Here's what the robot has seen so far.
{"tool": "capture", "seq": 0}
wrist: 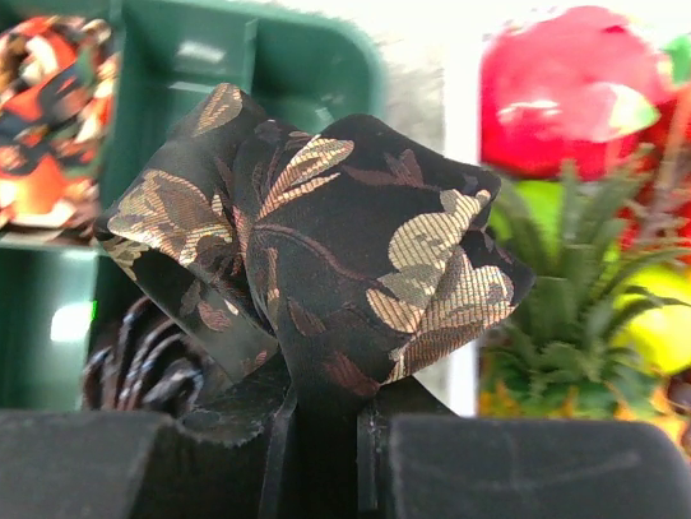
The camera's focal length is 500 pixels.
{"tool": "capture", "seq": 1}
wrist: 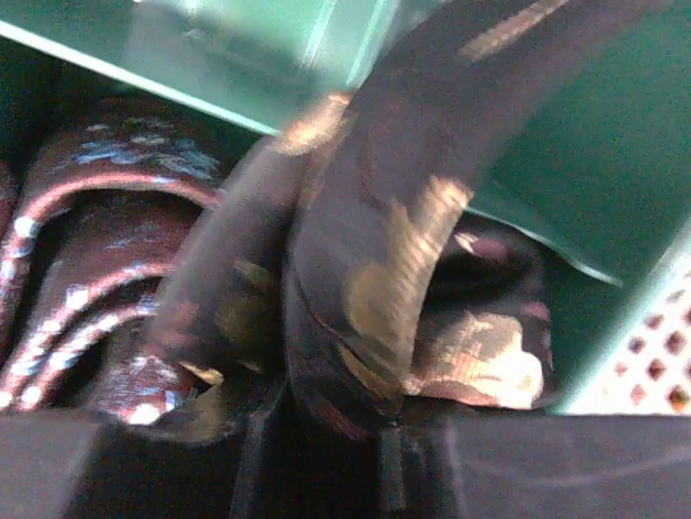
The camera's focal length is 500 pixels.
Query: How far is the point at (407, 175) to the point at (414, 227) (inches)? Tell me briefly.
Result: Estimated: 0.3in.
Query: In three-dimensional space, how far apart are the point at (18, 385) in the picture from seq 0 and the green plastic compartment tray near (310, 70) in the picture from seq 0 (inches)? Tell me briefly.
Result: Around 9.1in.
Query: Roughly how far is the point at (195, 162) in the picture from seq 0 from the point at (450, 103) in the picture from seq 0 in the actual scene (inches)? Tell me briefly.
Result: About 6.0in, straight-line.
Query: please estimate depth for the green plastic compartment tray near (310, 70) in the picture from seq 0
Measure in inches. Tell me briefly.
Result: It's roughly 10.6in from the lens.
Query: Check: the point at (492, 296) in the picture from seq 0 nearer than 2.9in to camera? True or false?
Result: False.
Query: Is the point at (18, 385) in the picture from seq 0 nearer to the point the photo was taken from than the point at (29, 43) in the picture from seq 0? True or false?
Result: False.
